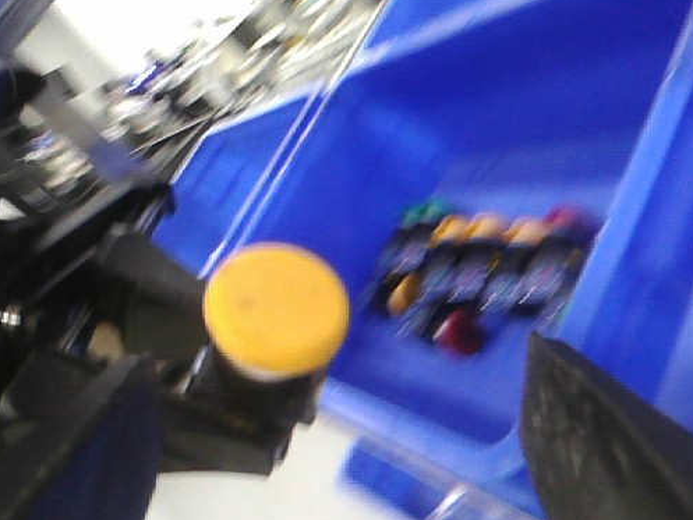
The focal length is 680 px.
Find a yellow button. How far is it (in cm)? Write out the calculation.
Location: (276, 303)
Edges: (203, 300), (347, 318)
Size in the image = √((347 − 203)² + (318 − 300)²) = 145 px
Physical size ≈ 3.7 cm
Distance = focal length × physical size ÷ size in the image = 680 × 3.7 ÷ 145 = 17.4 cm
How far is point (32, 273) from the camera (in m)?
0.210
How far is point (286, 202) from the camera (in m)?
0.673
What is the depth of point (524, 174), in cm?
63.1
